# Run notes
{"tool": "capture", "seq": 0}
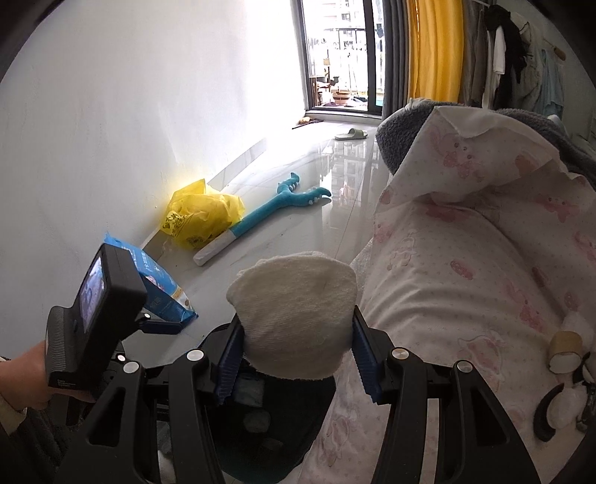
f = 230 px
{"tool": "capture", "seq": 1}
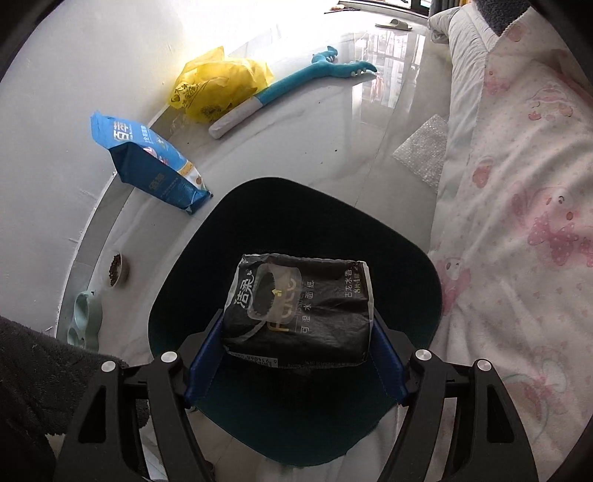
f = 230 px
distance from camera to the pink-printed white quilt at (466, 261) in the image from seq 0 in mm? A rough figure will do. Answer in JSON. {"estimate_mm": 190}
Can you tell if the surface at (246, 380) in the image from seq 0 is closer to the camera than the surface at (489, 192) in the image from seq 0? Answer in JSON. {"estimate": false}
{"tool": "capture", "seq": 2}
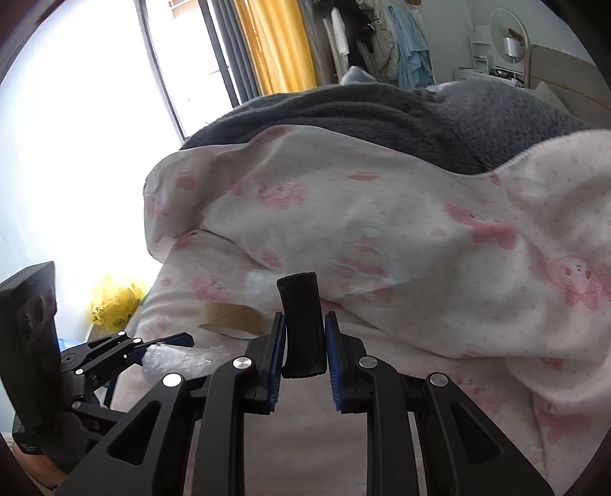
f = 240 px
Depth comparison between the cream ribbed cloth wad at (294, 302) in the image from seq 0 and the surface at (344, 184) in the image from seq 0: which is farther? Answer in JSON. {"estimate": "surface at (344, 184) in the image from seq 0"}
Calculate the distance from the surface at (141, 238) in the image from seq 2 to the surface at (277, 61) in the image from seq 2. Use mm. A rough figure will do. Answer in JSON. {"estimate_mm": 1570}
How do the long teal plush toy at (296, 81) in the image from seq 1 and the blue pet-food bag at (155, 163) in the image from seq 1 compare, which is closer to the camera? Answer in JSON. {"estimate": "blue pet-food bag"}
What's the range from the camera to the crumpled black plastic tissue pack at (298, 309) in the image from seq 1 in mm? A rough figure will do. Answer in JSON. {"estimate_mm": 99}
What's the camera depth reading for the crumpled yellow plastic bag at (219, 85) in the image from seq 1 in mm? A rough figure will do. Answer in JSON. {"estimate_mm": 524}
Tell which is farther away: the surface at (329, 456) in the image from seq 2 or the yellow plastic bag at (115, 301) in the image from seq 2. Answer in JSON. {"estimate": "yellow plastic bag at (115, 301) in the image from seq 2"}
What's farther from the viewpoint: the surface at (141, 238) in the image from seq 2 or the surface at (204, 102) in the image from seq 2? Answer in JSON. {"estimate": "surface at (204, 102) in the image from seq 2"}
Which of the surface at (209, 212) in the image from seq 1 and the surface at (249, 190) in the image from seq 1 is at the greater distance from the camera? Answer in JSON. {"estimate": "surface at (209, 212) in the image from seq 1"}
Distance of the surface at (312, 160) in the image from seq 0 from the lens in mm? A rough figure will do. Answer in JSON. {"estimate_mm": 1286}
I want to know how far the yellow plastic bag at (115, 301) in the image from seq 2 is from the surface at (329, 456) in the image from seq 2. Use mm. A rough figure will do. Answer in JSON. {"estimate_mm": 1088}
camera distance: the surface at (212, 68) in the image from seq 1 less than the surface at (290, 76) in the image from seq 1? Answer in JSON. {"estimate": true}
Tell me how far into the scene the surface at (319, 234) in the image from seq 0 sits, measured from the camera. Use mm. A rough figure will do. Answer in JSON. {"estimate_mm": 865}
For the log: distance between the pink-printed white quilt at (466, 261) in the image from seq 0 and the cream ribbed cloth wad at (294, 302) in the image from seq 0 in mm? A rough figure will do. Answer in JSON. {"estimate_mm": 199}
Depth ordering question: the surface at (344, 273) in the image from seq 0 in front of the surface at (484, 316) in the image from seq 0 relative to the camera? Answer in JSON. {"estimate": true}
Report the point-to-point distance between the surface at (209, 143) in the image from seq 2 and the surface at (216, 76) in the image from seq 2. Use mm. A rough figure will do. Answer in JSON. {"estimate_mm": 2525}
